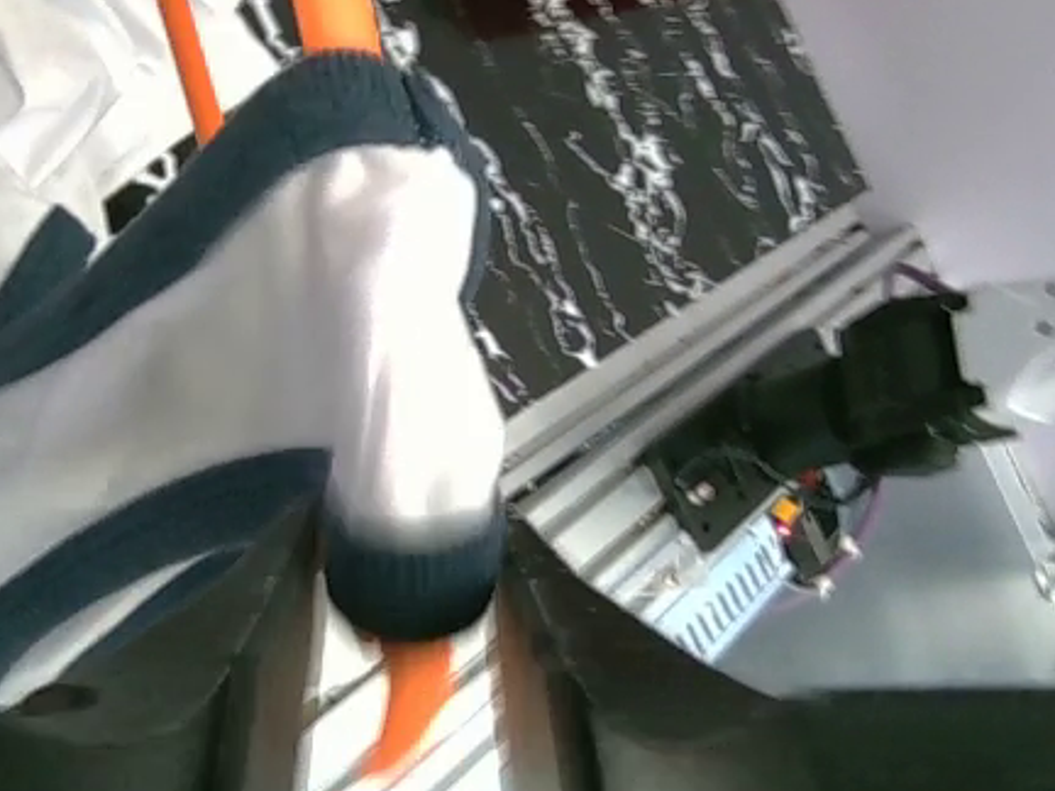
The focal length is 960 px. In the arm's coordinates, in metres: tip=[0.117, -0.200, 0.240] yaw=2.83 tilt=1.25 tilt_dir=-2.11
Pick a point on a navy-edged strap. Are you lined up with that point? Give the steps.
Navy-edged strap: at (396, 592)
Going straight down, the gripper lands at: (47, 628)
Error right in the image ≈ -0.019 m, after correcting for the viewing angle (in raw pixels, the point is right of the landing spot)
Error up in the image ≈ -0.013 m, after correcting for the viewing angle (in raw pixels, the point is above the landing spot)
Image right, in the arm's axes = (cos(yaw), sin(yaw)) = (cos(2.83), sin(2.83)) = (-0.952, 0.307)
Image up, in the arm's axes = (-sin(yaw), cos(yaw)) = (-0.307, -0.952)
Move = error right * image right + error up * image up = -0.019 * (-0.952, 0.307) + (-0.013) * (-0.307, -0.952) = (0.022, 0.007) m
New position = tip + move = (0.117, -0.200) + (0.022, 0.007) = (0.139, -0.193) m
Distance to move = sqrt(0.022^2 + 0.007^2) = 0.023 m
Lined up (within 0.02 m)? 0.023 >= 0.02, so no
